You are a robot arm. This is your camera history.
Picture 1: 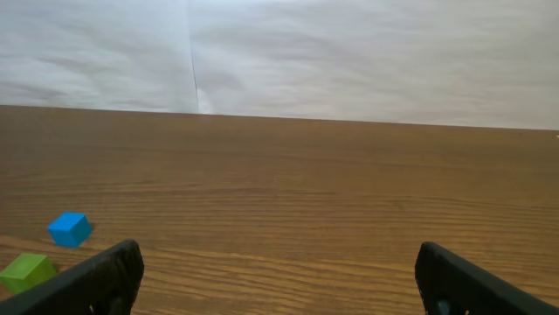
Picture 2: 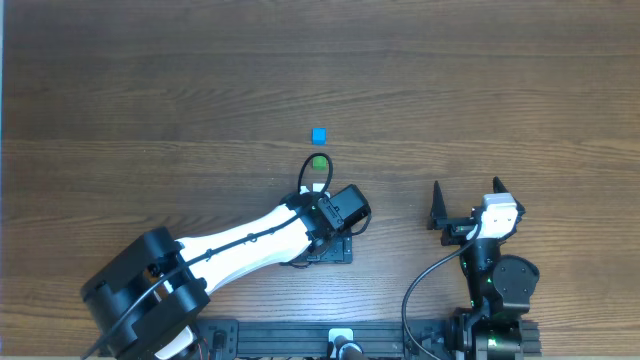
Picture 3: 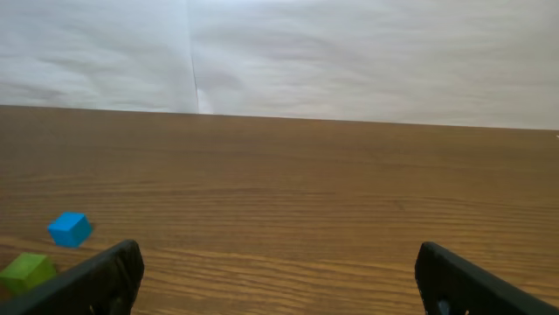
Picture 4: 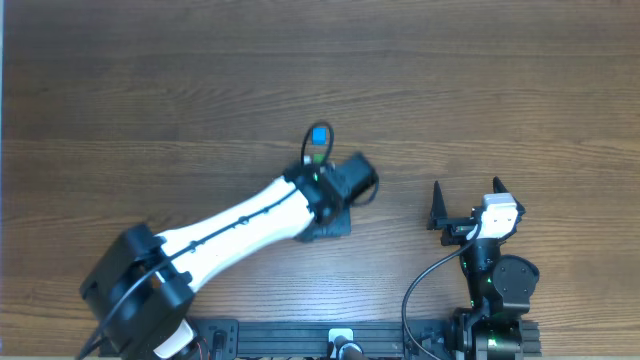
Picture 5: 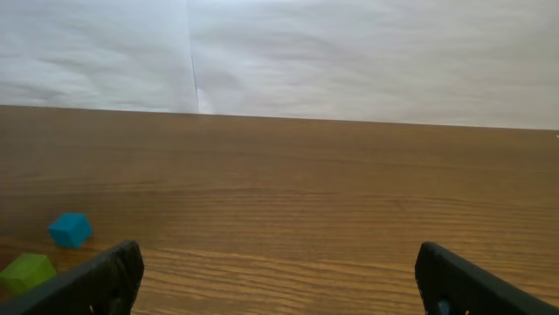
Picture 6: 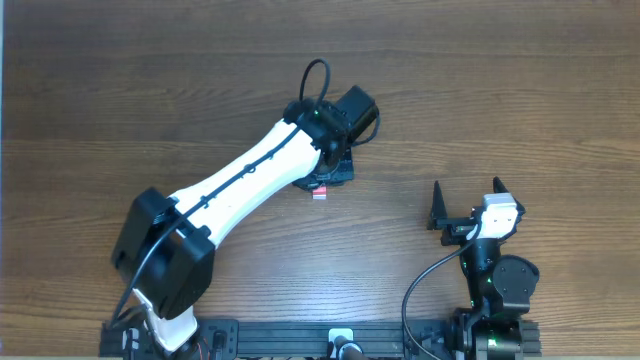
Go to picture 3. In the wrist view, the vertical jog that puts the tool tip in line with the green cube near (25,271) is 5.4 inches down.
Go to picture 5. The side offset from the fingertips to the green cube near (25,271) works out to 9.1 inches left.
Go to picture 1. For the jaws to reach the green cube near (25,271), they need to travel 9.1 inches left, 5.4 inches down and 4.0 inches forward.
